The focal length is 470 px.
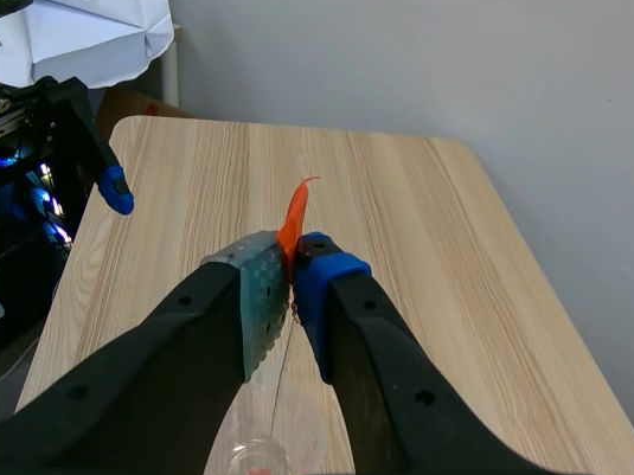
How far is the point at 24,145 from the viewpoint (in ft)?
1.003

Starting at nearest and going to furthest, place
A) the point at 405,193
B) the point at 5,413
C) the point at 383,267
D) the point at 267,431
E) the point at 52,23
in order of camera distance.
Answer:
the point at 267,431 < the point at 383,267 < the point at 405,193 < the point at 52,23 < the point at 5,413

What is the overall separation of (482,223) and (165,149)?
479mm

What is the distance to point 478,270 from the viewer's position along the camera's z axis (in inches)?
23.46

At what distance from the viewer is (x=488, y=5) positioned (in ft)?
2.191

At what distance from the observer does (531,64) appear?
68.7 cm

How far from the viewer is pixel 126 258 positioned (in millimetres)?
540

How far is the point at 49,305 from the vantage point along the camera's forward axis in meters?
1.278

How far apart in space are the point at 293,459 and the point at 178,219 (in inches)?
12.90

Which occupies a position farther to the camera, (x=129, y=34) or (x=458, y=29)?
(x=129, y=34)

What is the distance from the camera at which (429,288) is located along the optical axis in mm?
564

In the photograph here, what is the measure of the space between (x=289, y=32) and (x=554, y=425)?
74.4cm

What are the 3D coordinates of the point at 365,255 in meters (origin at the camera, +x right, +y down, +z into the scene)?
(0.062, 0.023, 0.590)

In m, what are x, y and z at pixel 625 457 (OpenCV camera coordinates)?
(0.305, 0.219, 0.441)

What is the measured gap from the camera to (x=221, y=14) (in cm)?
89.2

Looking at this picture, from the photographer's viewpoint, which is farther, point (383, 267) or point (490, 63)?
point (490, 63)

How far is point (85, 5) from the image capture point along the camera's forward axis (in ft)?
2.659

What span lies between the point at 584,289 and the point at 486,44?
0.493m

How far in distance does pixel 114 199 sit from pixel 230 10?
0.700 meters

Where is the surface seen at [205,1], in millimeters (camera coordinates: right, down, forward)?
(-213, -452, 890)

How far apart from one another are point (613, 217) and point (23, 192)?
1.312 meters

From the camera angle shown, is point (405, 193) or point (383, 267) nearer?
point (383, 267)

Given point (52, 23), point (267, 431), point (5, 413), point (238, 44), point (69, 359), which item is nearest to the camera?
point (267, 431)
